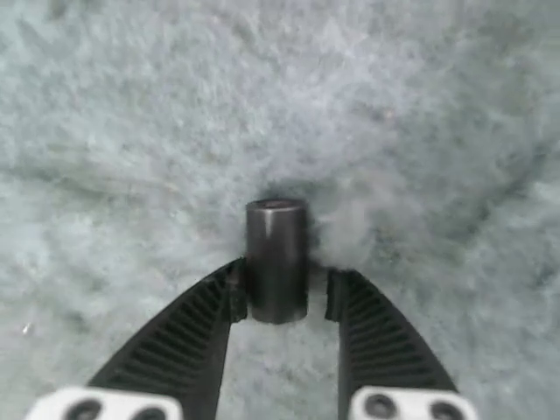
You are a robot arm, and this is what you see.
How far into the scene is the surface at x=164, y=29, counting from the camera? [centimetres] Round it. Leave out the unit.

11

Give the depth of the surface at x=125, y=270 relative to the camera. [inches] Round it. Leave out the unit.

5

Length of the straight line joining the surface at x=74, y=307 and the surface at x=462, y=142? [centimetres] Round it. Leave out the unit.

14

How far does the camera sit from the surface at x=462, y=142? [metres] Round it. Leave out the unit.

0.12

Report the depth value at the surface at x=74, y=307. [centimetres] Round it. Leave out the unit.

13

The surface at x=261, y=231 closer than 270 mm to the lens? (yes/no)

Yes

